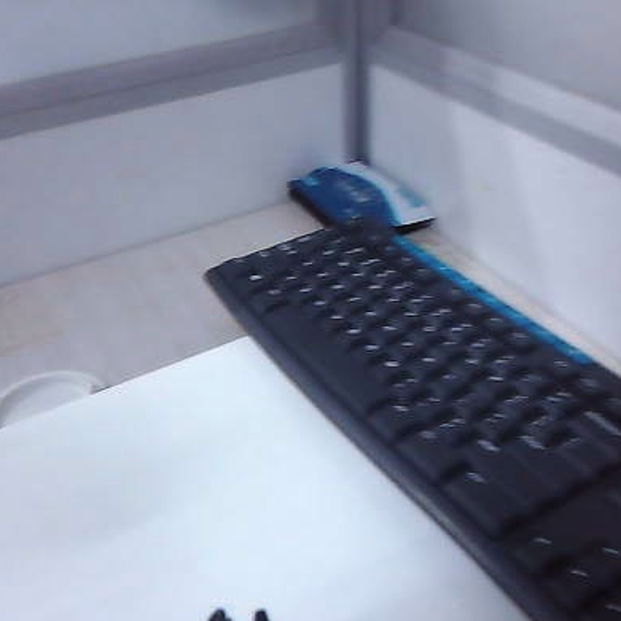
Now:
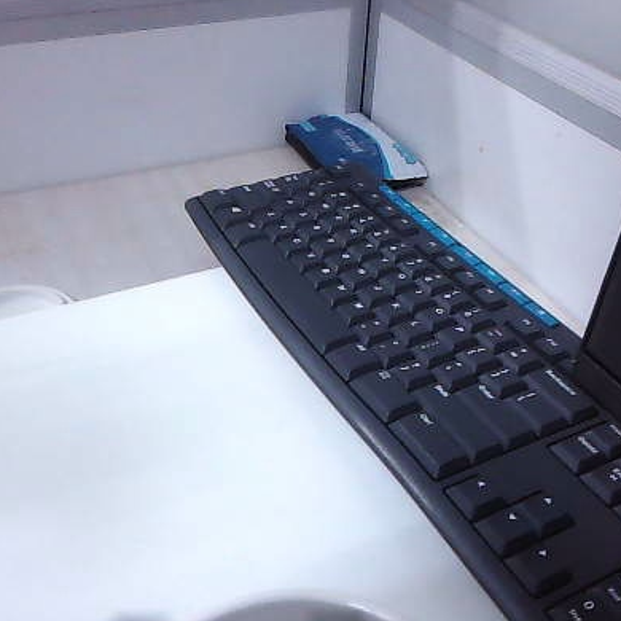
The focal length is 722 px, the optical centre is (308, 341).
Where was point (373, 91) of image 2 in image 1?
[371, 139]
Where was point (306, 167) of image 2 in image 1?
[316, 224]
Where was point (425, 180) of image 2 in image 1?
[433, 222]
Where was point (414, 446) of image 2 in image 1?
[469, 506]
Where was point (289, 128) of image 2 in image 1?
[291, 184]
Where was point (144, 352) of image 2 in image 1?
[183, 433]
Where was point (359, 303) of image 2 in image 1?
[391, 361]
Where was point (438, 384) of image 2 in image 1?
[483, 438]
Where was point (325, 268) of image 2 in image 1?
[353, 328]
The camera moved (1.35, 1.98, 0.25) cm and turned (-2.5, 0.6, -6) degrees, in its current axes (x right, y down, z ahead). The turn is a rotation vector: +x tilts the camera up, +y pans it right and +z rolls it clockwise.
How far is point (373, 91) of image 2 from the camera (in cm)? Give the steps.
Same point in image 1: (371, 139)
Lens distortion: small
Corrected for the turn = (371, 139) rotated by (2.5, -0.6, 6) degrees = (387, 112)
Parallax in y = 112 - 91 = 21 px
Pixels from centre = 112 - 341 = -229 px
Depth = (focal length * move down - pixels from centre * move ahead) / parallax = (722 * 1.98 - (-229) * 0.25) / 21 = (1429.56 - (-57.25)) / 21 = 1486.81 / 21 = 70.8 cm
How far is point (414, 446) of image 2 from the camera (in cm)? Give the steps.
Same point in image 1: (469, 506)
Lens distortion: small
Corrected for the turn = (469, 506) rotated by (2.5, -0.6, 6) degrees = (443, 488)
Parallax in y = 488 - 446 = 42 px
Pixels from centre = 488 - 341 = 147 px
Depth = (focal length * move down - pixels from centre * move ahead) / parallax = (722 * 1.98 - 147 * 0.25) / 42 = (1429.56 - 36.75) / 42 = 1392.81 / 42 = 33.2 cm
